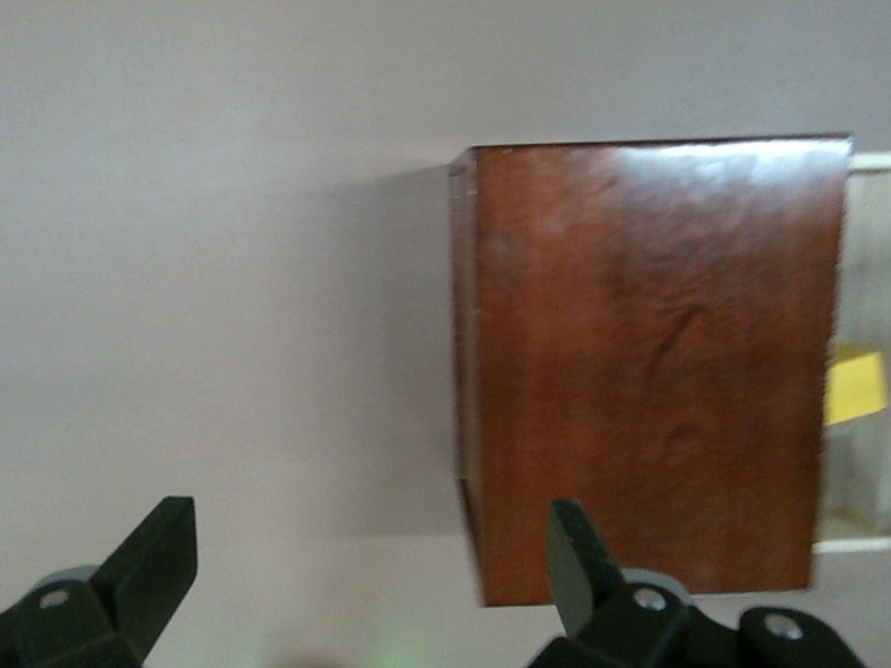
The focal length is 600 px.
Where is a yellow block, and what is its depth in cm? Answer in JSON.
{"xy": [856, 381], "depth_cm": 47.5}
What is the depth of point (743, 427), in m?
0.435
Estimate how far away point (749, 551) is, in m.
0.453
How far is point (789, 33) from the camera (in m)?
0.590
